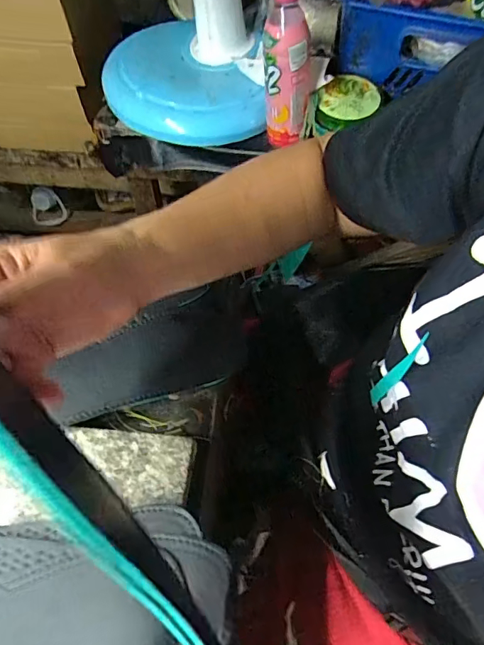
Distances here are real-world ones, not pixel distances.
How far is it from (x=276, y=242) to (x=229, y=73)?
457 millimetres

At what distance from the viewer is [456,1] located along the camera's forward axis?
1.938 feet

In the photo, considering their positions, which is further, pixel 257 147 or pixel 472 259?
pixel 257 147

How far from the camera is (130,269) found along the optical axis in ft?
0.901

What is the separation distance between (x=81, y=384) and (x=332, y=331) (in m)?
0.264

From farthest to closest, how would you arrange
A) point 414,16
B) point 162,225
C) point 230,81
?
point 230,81, point 414,16, point 162,225

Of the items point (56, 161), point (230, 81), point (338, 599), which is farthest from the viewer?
point (56, 161)

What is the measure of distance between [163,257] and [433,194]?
7.00 inches

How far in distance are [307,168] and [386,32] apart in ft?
1.287

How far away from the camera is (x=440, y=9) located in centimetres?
58.7

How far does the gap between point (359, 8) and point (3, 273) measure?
0.587 meters

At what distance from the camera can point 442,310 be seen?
25.9 centimetres

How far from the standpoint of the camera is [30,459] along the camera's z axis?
0.134m

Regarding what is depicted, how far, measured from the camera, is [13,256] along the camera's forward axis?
23.5 cm

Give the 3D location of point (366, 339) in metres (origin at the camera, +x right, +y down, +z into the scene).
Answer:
(0.131, 0.018, 0.470)

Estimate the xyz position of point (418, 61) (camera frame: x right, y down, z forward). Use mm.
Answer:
(248, -367, 622)

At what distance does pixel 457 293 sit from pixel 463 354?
3.5cm

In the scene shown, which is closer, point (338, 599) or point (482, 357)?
point (482, 357)

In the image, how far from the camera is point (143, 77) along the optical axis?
26.62 inches

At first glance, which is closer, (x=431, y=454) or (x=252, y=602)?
(x=431, y=454)

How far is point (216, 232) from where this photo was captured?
324 millimetres

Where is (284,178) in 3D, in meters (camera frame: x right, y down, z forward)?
(0.033, -0.110, 0.346)

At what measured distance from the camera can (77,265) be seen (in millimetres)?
238
